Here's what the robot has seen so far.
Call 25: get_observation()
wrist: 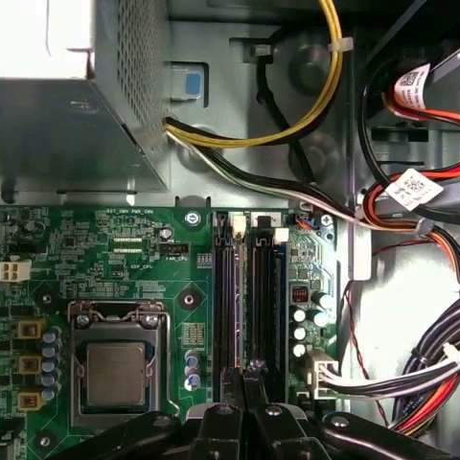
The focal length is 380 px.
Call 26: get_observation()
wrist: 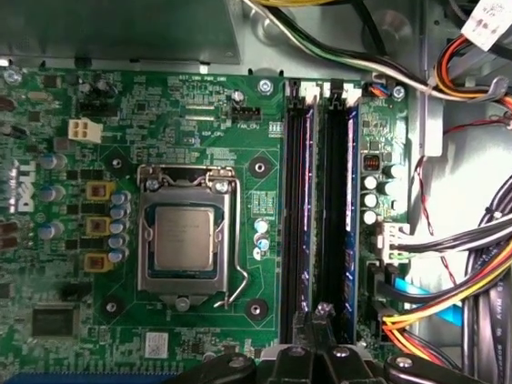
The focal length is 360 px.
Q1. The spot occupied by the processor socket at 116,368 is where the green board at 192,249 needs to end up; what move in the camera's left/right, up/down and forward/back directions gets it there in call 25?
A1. Left: 39 mm, down: 61 mm, back: 9 mm.

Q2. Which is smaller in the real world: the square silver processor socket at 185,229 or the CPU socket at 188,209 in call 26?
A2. The square silver processor socket.

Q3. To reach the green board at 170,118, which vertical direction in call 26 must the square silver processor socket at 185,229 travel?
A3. Up.

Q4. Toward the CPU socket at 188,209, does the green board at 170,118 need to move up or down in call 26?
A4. Down.

